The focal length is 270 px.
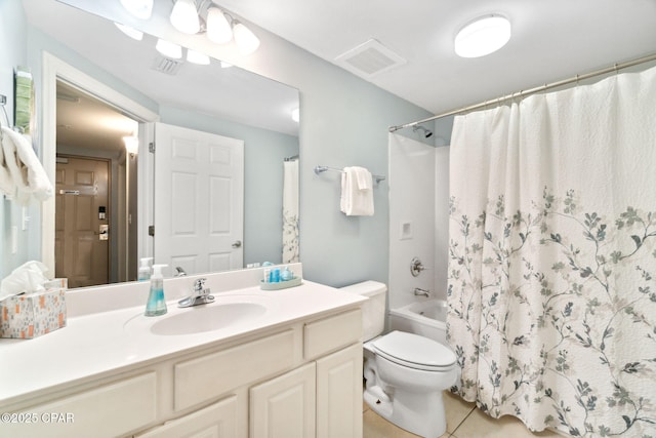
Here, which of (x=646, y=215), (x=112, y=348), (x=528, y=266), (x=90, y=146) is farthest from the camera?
(x=528, y=266)

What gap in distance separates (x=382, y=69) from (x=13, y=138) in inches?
74.2

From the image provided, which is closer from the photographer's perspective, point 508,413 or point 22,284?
point 22,284

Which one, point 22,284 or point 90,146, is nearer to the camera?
point 22,284

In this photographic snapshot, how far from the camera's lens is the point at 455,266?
1.81 metres

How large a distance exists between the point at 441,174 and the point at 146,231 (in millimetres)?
2489

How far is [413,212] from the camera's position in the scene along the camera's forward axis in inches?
98.1

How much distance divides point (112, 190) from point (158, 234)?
24cm

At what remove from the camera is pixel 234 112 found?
56.4 inches

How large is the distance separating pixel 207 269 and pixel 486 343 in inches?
64.2

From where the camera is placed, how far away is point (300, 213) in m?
1.67

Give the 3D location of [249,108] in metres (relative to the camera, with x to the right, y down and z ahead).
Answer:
(-0.42, -0.60, 1.49)

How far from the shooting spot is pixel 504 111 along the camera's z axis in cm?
164

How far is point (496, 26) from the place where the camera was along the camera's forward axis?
1.43 metres

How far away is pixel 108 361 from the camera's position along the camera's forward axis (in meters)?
0.69

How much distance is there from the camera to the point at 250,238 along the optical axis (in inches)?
58.3

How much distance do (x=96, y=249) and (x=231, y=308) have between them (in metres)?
0.56

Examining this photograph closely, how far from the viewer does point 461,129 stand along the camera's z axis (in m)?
1.79

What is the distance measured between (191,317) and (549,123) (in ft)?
6.59

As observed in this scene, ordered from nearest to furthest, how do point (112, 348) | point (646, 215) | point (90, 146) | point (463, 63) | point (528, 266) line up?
point (112, 348) < point (90, 146) < point (646, 215) < point (528, 266) < point (463, 63)

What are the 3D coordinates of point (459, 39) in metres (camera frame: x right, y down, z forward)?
(0.73, -1.00, 1.53)

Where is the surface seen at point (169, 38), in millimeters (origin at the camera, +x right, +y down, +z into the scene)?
(-711, -810, 1234)

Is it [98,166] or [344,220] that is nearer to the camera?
[98,166]
